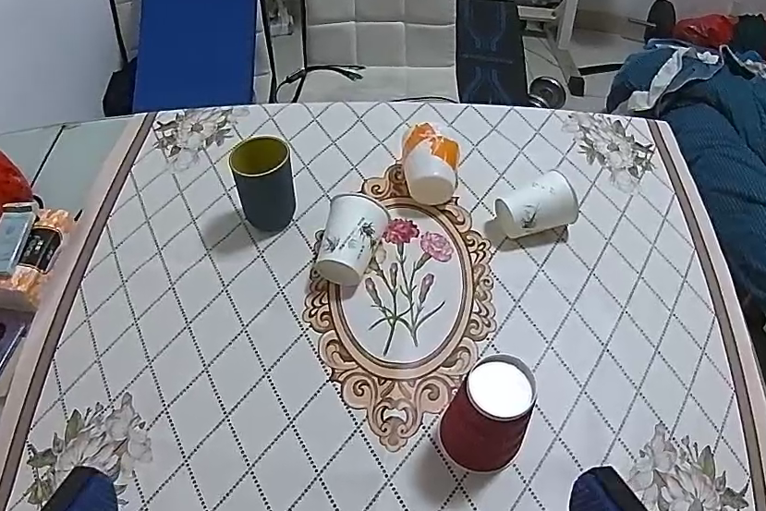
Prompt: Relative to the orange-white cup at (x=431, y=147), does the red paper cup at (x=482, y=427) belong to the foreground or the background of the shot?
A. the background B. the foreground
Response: B

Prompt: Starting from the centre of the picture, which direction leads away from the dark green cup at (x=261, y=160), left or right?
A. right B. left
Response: A

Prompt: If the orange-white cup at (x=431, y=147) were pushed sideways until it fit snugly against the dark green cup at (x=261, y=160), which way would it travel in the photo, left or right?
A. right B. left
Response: B

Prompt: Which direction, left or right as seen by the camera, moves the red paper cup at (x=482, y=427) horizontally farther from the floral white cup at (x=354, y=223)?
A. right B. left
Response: A

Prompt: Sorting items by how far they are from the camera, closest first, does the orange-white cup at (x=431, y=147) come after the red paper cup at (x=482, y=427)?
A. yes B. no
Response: A

